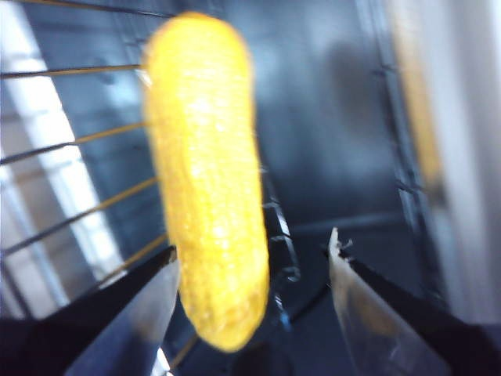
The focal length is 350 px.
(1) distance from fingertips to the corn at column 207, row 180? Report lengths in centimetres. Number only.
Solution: 3.5
